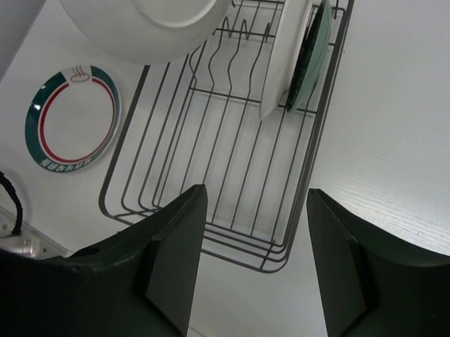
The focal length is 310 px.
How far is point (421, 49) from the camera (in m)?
0.45
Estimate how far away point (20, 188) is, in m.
0.55
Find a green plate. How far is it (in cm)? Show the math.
Location: (313, 51)
Edges: (296, 109), (328, 1)
Apparent span = sqrt((328 - 296)^2 + (109 - 1)^2) = 113 px
Real span ≈ 13.1 cm
Distance = focal length * real span / apparent span = 310 * 13.1 / 113 = 35.9 cm
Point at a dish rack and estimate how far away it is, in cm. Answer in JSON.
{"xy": [193, 130], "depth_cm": 50.1}
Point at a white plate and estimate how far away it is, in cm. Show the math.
Location: (71, 124)
Edges: (33, 158), (111, 80)
Apparent span = sqrt((111 - 33)^2 + (158 - 80)^2) = 110 px
Real span ≈ 19.7 cm
Distance = focal length * real span / apparent span = 310 * 19.7 / 110 = 55.5 cm
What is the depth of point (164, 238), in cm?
8.6
